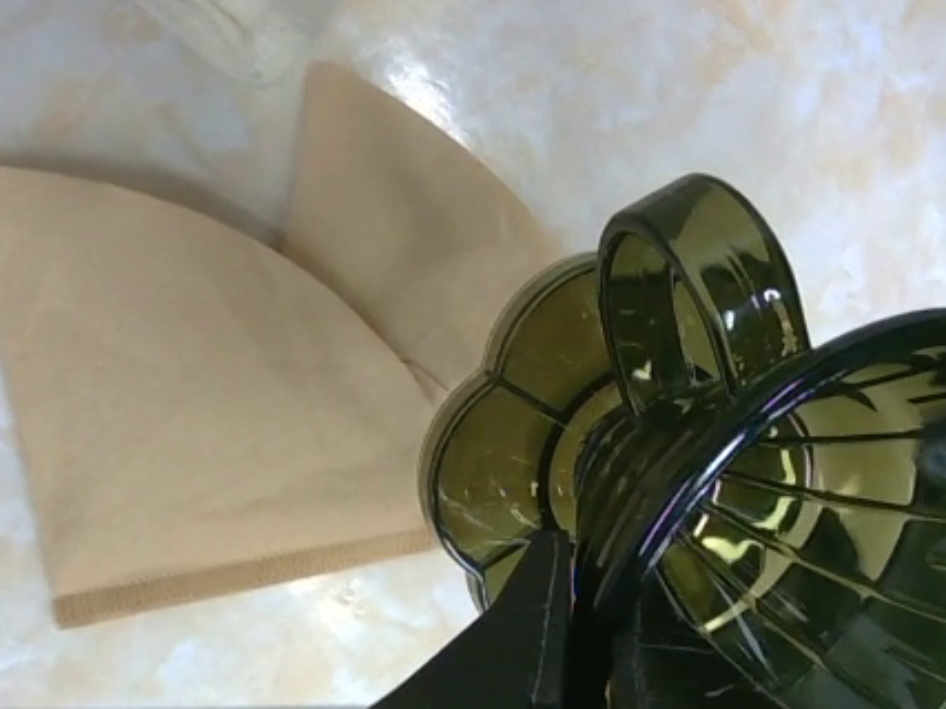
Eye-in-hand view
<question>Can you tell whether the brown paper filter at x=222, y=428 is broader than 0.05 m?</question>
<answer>Yes</answer>
